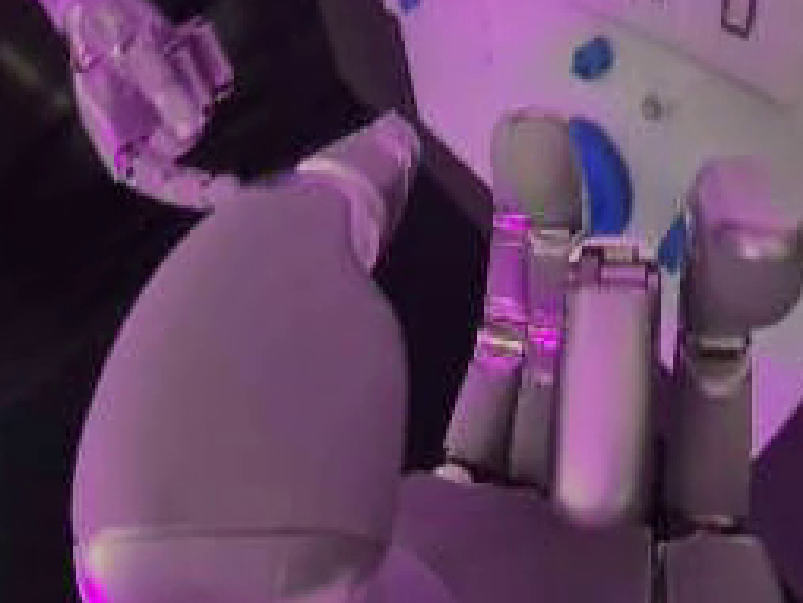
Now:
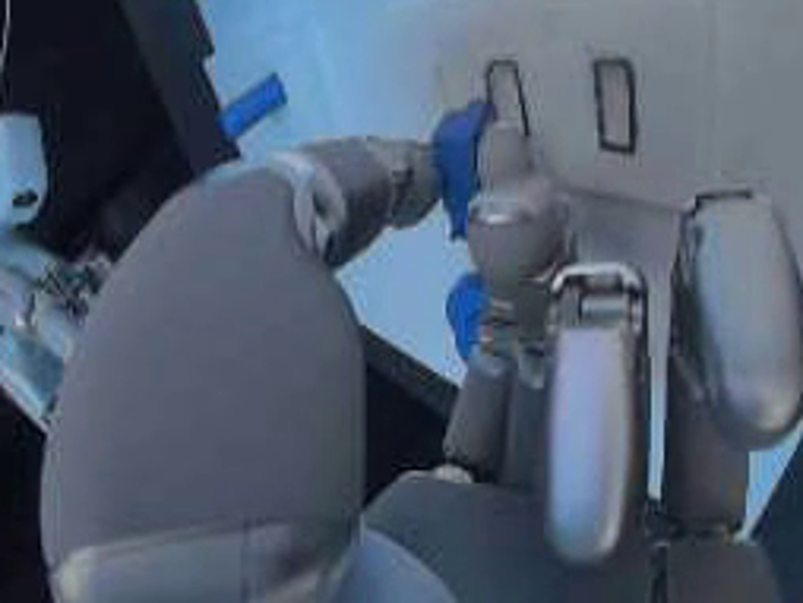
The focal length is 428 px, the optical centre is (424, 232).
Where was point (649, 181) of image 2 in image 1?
[755, 66]
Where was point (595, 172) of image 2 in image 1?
[712, 44]
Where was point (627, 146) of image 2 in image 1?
[743, 31]
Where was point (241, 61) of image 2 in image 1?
out of view
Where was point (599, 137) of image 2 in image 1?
[721, 15]
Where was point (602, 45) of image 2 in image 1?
out of view
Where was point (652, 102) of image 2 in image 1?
[770, 0]
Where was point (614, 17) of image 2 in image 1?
out of view
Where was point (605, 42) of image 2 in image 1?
out of view
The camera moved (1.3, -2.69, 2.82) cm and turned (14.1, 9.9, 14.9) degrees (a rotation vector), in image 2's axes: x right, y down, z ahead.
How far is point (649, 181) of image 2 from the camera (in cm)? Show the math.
In image 1: (755, 66)
Lens distortion: too large to triangulate
Estimated depth ≈ 12.1 cm
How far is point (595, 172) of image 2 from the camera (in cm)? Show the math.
In image 1: (712, 44)
Lens distortion: too large to triangulate
Estimated depth ≈ 13.2 cm
